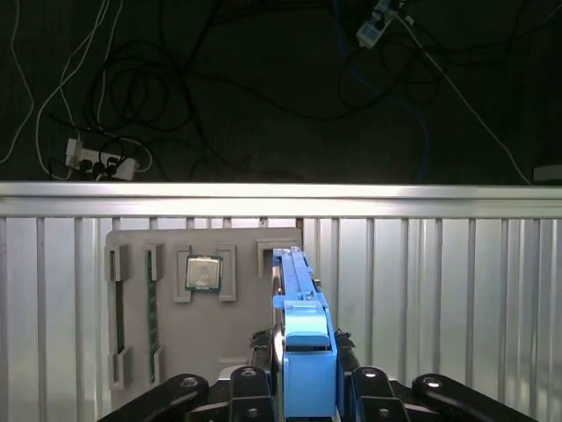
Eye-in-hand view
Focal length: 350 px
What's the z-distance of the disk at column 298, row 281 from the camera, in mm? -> approx. 179 mm
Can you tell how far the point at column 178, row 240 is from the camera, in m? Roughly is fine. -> approx. 0.37 m
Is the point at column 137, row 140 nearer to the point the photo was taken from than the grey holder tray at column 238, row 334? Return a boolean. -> false
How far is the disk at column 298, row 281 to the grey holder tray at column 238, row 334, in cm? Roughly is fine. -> approx. 22 cm
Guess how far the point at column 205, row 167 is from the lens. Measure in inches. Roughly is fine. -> approx. 46 in
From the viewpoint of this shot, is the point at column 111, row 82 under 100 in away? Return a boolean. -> true
